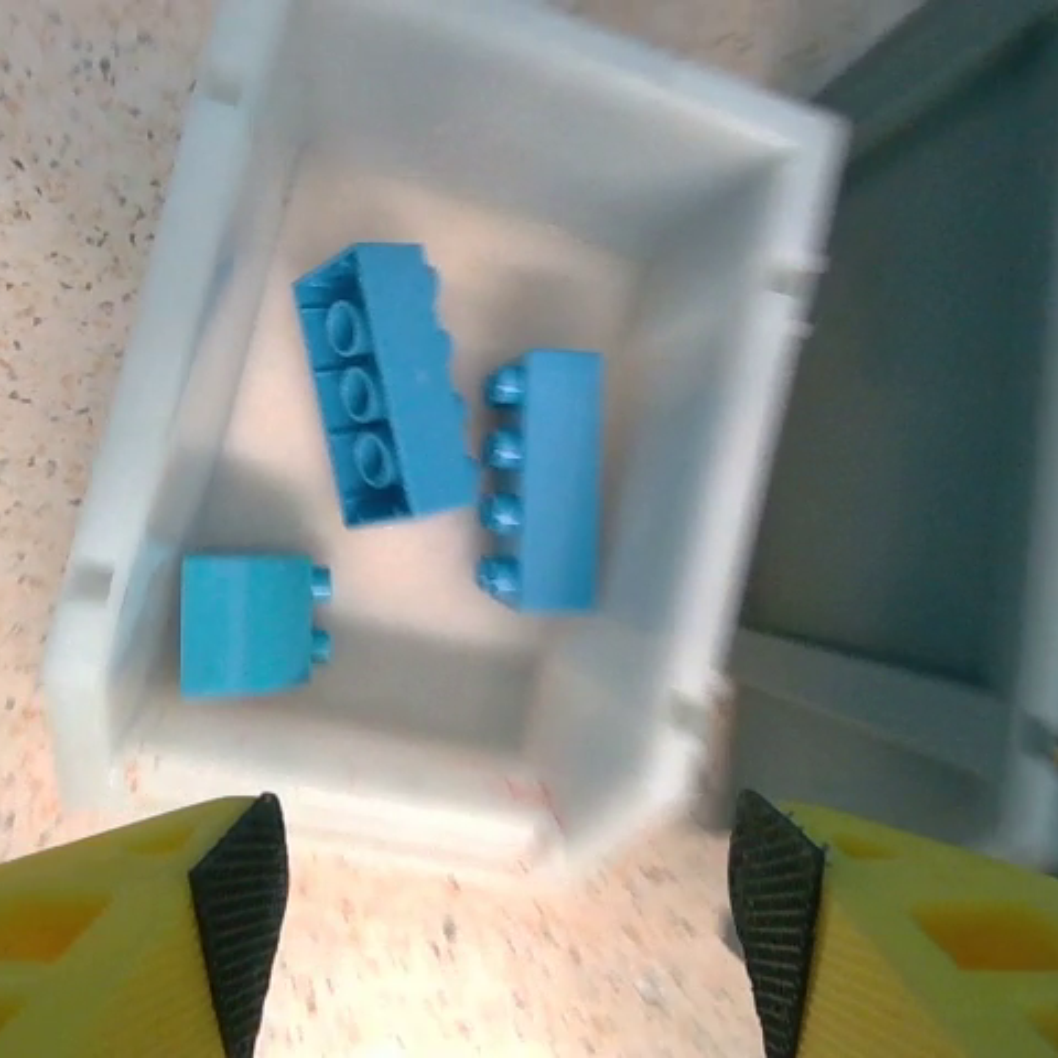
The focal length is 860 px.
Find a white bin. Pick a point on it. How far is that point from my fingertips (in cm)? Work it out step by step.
Where the fingertips would meet: at (509, 843), depth ≈ 9.3 cm
White bin: at (457, 805), depth ≈ 19.3 cm
Ahead = object depth - fingertip depth = 19.3 - 9.3 = 10.0 cm
Right of the fingertips ≈ -1.0 cm
Down from the fingertips ≈ 2.8 cm
Distance = √(ahead² + right² + down²) = √(10.0² + (-1.0)² + 2.8²) = 10.4 cm
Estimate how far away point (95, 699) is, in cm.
15.1
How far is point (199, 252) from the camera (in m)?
0.148
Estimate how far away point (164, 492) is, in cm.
15.8
